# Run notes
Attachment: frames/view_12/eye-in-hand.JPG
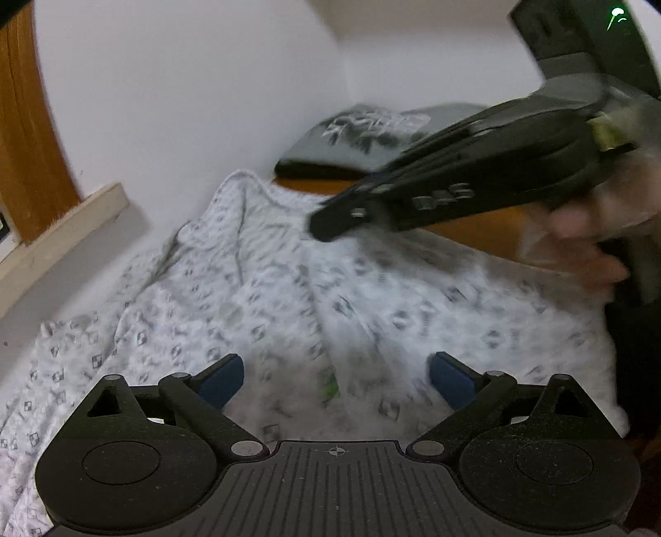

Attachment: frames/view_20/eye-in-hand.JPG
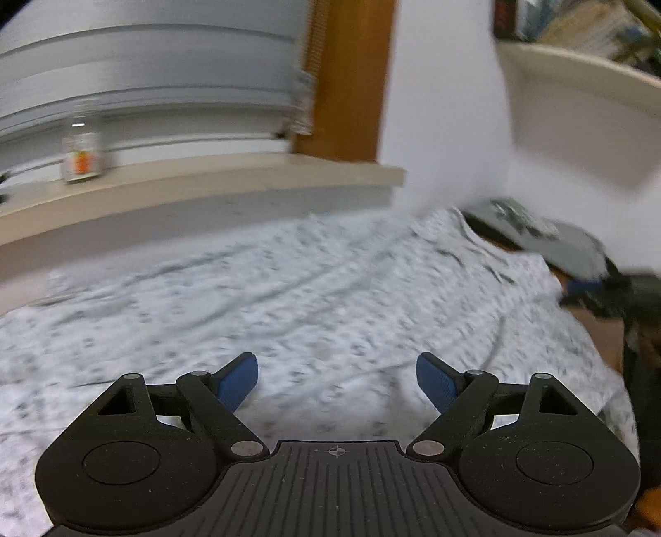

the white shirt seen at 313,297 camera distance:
26.5 centimeters
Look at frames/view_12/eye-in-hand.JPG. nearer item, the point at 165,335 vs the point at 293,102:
The point at 165,335
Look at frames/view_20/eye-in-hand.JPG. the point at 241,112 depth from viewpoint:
36.4 centimeters
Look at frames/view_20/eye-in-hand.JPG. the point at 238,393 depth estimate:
12.2 centimeters
